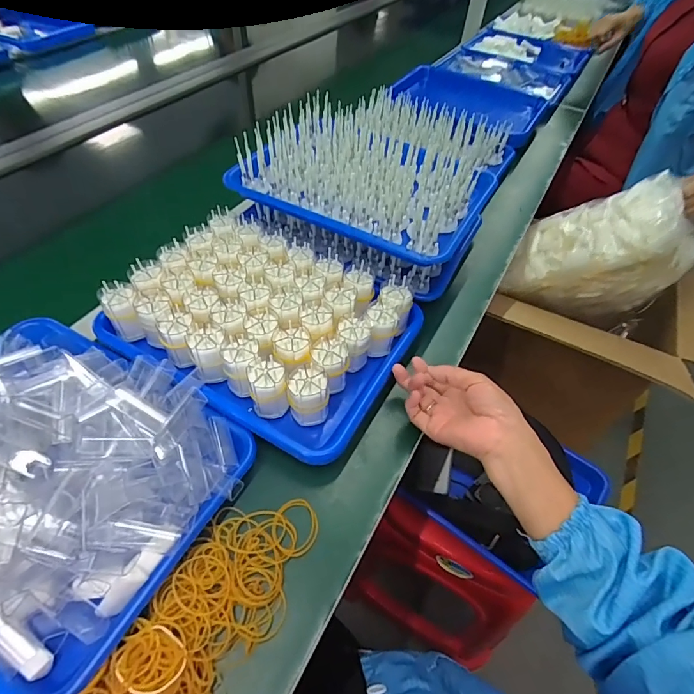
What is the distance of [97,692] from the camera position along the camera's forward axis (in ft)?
0.983

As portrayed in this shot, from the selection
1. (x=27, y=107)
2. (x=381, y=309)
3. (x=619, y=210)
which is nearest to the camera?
(x=381, y=309)

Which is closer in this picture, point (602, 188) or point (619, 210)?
point (619, 210)

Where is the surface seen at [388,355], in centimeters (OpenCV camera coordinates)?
(4.8, 1.0, 48.8)

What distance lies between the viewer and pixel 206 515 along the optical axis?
1.216 feet

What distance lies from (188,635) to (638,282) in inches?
35.21

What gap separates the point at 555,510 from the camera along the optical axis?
1.150 feet

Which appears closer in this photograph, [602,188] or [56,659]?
[56,659]

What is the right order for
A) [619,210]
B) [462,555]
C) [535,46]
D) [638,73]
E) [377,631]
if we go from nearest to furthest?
[462,555], [619,210], [377,631], [638,73], [535,46]

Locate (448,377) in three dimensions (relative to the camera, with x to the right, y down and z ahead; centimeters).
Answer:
(10.1, 3.1, 42.2)

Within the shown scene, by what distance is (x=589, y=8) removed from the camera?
1.480 metres

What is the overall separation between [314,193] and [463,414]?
1.144 feet

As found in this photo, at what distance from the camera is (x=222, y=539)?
38.0 centimetres

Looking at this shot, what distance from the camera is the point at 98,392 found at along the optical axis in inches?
16.52

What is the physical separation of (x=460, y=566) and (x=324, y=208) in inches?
22.24

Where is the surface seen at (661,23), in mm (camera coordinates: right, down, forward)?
(779, -801, 1049)

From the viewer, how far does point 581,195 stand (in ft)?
3.603

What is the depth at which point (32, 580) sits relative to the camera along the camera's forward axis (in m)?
0.324

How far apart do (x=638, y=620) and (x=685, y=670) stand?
42 millimetres

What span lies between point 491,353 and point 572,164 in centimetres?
62.3

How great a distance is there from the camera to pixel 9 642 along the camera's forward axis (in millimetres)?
300

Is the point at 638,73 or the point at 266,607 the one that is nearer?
the point at 266,607

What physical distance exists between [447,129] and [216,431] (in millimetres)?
761
